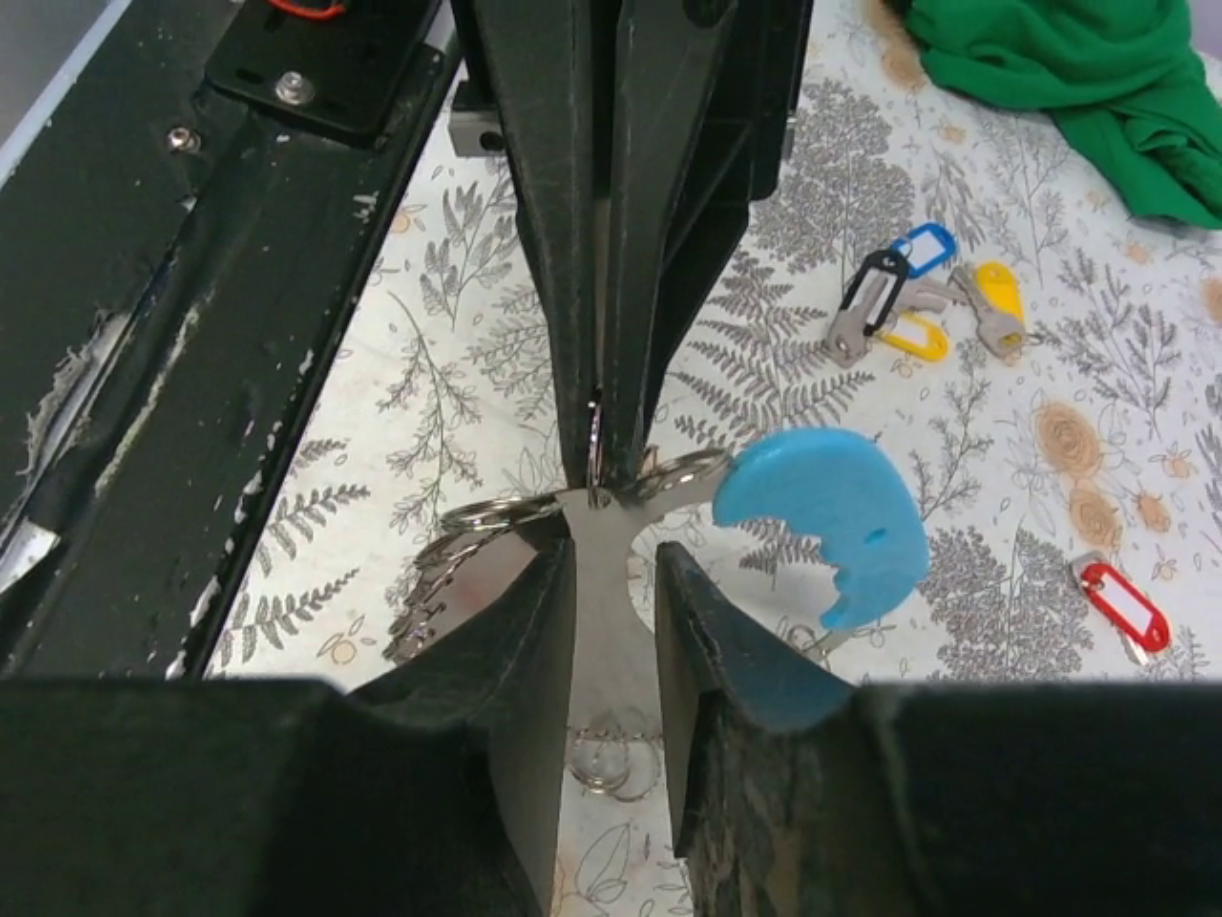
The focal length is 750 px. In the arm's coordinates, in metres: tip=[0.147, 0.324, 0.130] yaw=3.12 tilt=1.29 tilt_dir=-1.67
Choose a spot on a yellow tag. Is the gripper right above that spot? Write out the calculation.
Yellow tag: at (995, 277)
Where the gripper would land: (614, 560)
Gap right in the picture ≈ 0.239 m
Gap up in the picture ≈ 0.206 m
Picture right, in the arm's axes = (cos(yaw), sin(yaw)) = (cos(3.12), sin(3.12)) = (-1.000, 0.022)
Picture up, in the arm's axes = (-sin(yaw), cos(yaw)) = (-0.022, -1.000)
Move = gap right × picture right + gap up × picture up = 0.239 × (-1.000, 0.022) + 0.206 × (-0.022, -1.000) = (-0.244, -0.201) m
New position = tip + move = (0.147, 0.324) + (-0.244, -0.201) = (-0.097, 0.123) m
Length of the move = √((-0.244)² + (-0.201)²) = 0.316 m
Lined up (within 0.02 m)? 0.316 ≥ 0.02, so no
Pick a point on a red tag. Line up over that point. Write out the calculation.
Red tag: at (1110, 591)
Where the gripper would land: (614, 560)
Gap right in the picture ≈ 0.265 m
Gap up in the picture ≈ 0.041 m, after correcting for the viewing angle (in raw pixels, the point is below the landing spot)
Picture right, in the arm's axes = (cos(yaw), sin(yaw)) = (cos(3.12), sin(3.12)) = (-1.000, 0.022)
Picture up, in the arm's axes = (-sin(yaw), cos(yaw)) = (-0.022, -1.000)
Move = gap right × picture right + gap up × picture up = 0.265 × (-1.000, 0.022) + 0.041 × (-0.022, -1.000) = (-0.266, -0.035) m
New position = tip + move = (0.147, 0.324) + (-0.266, -0.035) = (-0.119, 0.289) m
Length of the move = √((-0.266)² + (-0.035)²) = 0.268 m
Lined up to begin with (within 0.02 m)? 0.268 ≥ 0.02, so no
